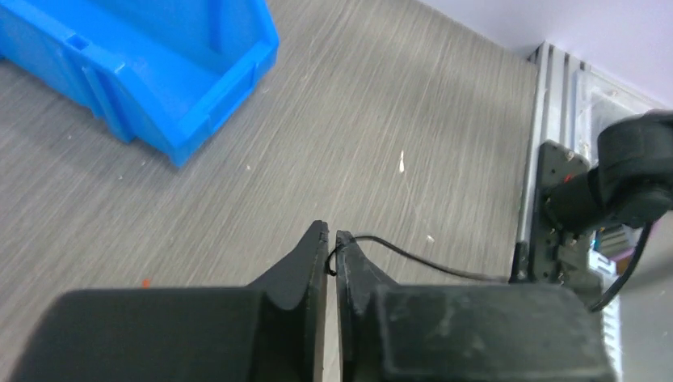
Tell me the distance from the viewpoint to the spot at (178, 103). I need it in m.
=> approx. 0.337 m
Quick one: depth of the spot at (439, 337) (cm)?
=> approx. 3.2 cm
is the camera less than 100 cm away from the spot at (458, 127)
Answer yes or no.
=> yes
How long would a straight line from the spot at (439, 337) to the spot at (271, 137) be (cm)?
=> approx. 33.6 cm
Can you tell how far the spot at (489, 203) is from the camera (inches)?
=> approx. 15.7 in
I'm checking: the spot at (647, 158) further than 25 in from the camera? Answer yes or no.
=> no
